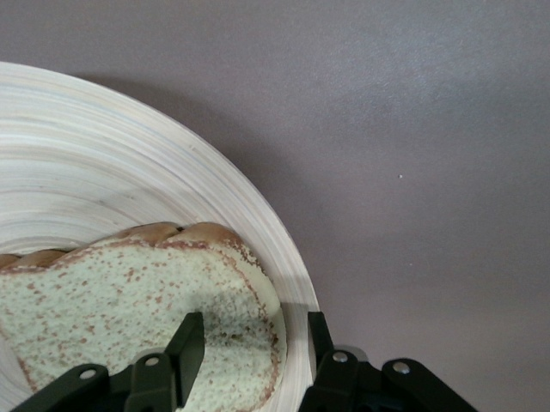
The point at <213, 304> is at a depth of 0.153 m.
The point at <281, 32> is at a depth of 0.171 m.
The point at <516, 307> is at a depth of 0.220 m.
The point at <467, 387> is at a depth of 0.233 m.
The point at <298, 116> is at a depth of 0.181 m.
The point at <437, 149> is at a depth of 0.190 m.
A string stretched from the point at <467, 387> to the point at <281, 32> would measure 0.262 m.
